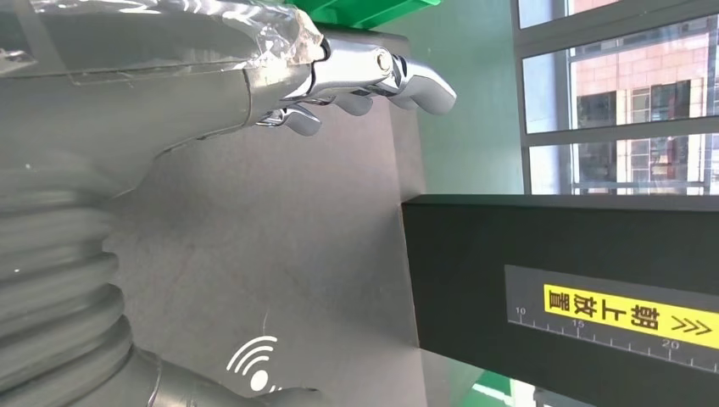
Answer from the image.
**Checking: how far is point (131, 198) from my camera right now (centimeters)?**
Roughly 16.2 cm.

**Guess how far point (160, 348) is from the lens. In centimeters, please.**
Around 17.4 cm.

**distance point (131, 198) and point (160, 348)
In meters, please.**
roughly 0.073 m

